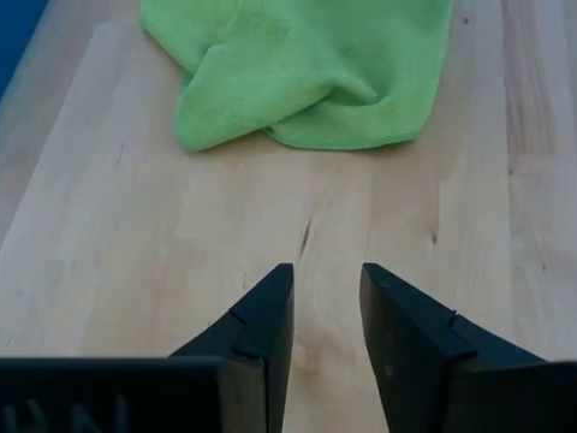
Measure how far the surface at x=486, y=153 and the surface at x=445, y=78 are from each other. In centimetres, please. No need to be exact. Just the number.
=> 8
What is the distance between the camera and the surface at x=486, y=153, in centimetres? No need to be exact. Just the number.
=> 29
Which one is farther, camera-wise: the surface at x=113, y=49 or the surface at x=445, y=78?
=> surface at x=113, y=49
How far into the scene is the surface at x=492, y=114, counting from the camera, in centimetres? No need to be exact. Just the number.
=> 31
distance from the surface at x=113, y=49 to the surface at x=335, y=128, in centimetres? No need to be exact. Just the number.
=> 24
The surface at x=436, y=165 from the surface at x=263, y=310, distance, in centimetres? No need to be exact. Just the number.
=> 25
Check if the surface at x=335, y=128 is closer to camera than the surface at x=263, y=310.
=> No
